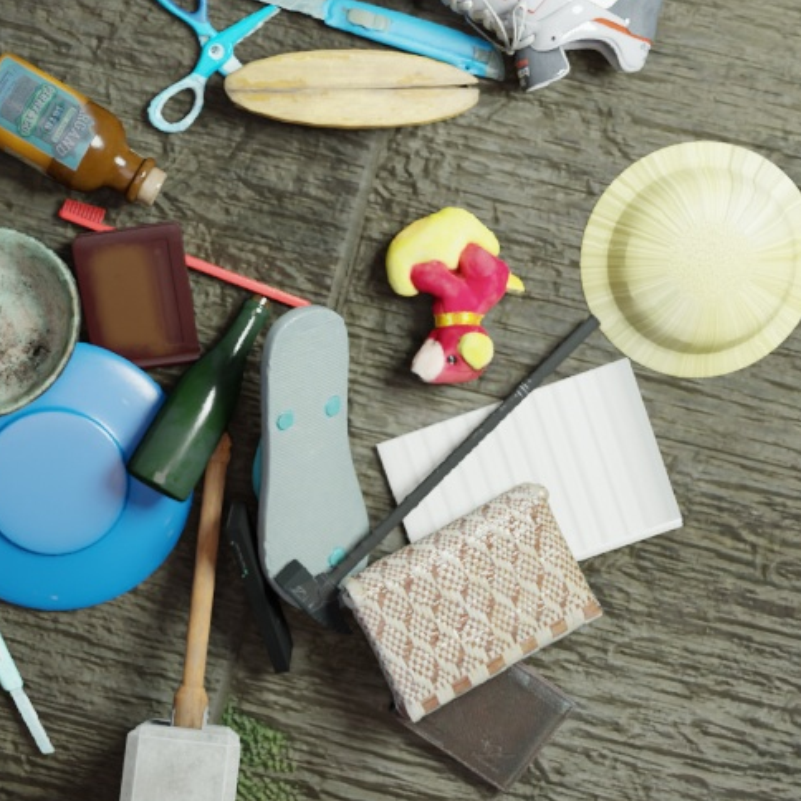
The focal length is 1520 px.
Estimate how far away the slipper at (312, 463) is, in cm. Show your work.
Opposite edges: (305, 306), (314, 576)
Actual size across the view ≈ 21.0 cm
Size in pixels = sqrt((314 - 305)^2 + (576 - 306)^2) = 270 px
Depth = focal length * actual size / size in pixels = 1520 * 21.0 / 270 = 118.2 cm
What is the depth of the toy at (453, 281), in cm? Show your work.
Opposite edges: (454, 206), (454, 385)
Actual size across the view ≈ 13.9 cm
Size in pixels = 385 - 206 = 179 px
Depth = focal length * actual size / size in pixels = 1520 * 13.9 / 179 = 118.0 cm
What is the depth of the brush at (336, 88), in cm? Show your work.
Opposite edges: (224, 88), (477, 88)
Actual size across the view ≈ 19.5 cm
Size in pixels = 477 - 224 = 253 px
Depth = focal length * actual size / size in pixels = 1520 * 19.5 / 253 = 117.2 cm
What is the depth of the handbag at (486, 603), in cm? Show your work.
Opposite edges: (375, 654), (569, 548)
Actual size across the view ≈ 17.4 cm
Size in pixels = sqrt((569 - 375)^2 + (654 - 548)^2) = 221 px
Depth = focal length * actual size / size in pixels = 1520 * 17.4 / 221 = 119.7 cm
